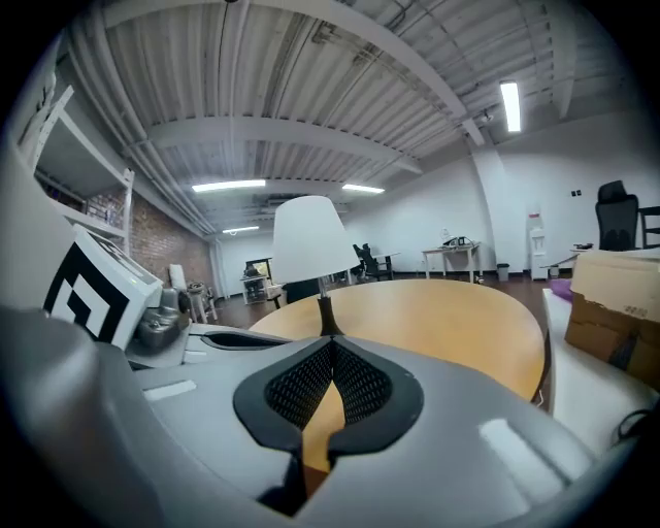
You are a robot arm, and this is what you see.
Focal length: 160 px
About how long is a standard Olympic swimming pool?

50 metres

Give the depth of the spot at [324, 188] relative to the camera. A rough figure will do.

398 cm

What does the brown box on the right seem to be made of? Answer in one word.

Cardboard

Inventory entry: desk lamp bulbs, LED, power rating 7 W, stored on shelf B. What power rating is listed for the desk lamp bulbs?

The listed power rating is 7 W.

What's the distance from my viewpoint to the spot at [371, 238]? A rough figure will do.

528 cm

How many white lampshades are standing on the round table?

There is one white lampshade.

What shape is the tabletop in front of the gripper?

Round

